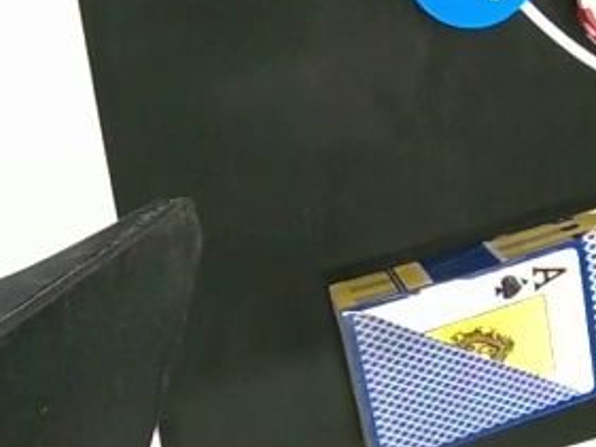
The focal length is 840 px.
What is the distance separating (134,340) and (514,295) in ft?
0.617

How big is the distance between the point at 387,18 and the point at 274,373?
132mm

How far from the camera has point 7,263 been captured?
281 mm

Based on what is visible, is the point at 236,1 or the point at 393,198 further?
the point at 393,198

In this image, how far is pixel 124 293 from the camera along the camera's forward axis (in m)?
0.126

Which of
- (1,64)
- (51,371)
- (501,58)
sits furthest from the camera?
(501,58)

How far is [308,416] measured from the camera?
316 millimetres

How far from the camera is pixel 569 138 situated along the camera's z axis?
0.298 m

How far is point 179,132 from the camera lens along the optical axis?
10.89 inches

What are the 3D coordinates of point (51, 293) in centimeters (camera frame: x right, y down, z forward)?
(-2.9, 0.8, 10.8)

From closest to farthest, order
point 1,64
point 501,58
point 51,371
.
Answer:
1. point 51,371
2. point 1,64
3. point 501,58

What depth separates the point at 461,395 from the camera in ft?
0.980

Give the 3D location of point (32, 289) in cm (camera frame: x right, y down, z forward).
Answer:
(-3.2, 0.8, 11.0)

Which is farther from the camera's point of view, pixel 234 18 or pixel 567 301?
pixel 567 301

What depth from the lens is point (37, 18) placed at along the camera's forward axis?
0.260m

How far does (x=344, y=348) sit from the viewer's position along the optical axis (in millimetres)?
295

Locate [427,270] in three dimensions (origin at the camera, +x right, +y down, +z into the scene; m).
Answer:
(0.046, 0.016, 0.295)

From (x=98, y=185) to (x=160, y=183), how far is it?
19mm

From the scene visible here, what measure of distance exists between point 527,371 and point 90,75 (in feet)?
0.593

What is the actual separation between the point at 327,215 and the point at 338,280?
2.5 cm

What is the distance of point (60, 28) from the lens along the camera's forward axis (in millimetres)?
261

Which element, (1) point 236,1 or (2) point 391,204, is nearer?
(1) point 236,1

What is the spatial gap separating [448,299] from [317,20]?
0.105m
